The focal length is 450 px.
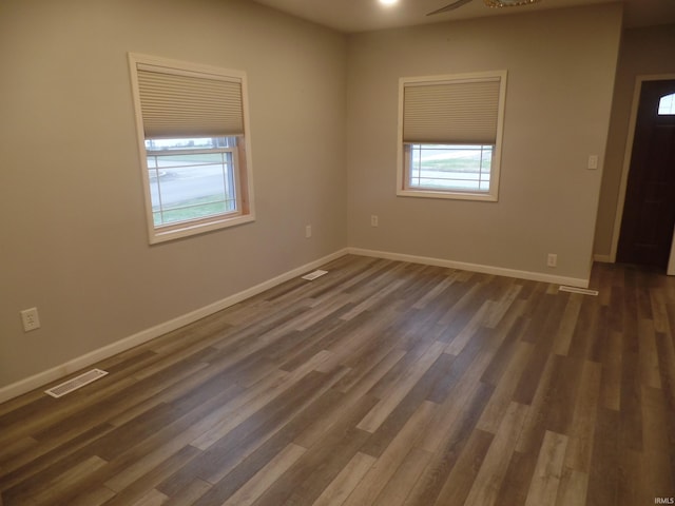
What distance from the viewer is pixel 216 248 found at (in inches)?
146

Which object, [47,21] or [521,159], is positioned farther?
[521,159]

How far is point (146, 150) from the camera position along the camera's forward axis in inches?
121

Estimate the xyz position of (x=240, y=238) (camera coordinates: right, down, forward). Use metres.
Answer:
(-0.85, -0.13, 3.95)

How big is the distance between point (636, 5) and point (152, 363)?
4.73 m

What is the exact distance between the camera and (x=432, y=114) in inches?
185

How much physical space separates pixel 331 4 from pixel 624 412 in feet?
11.9

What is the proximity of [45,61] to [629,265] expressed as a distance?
18.5ft

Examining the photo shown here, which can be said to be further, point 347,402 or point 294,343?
point 294,343

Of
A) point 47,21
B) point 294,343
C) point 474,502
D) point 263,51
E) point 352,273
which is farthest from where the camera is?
point 352,273

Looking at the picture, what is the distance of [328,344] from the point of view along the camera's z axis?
3.20 meters

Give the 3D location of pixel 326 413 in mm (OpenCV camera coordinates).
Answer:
(-60, 866, 2402)

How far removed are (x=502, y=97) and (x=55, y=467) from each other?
4.41 meters

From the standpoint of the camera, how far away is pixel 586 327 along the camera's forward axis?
3.43 m

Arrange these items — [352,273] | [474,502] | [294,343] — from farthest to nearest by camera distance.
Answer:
1. [352,273]
2. [294,343]
3. [474,502]

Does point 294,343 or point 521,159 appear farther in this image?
point 521,159

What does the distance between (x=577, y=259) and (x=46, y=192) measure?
4349mm

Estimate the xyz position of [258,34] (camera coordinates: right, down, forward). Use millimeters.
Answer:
(-671, -1870, 3814)

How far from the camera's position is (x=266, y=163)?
4.12 metres

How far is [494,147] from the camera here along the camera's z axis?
14.8ft

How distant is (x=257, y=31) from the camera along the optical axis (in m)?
3.80

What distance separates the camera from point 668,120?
4629mm

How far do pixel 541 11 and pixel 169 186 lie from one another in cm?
357
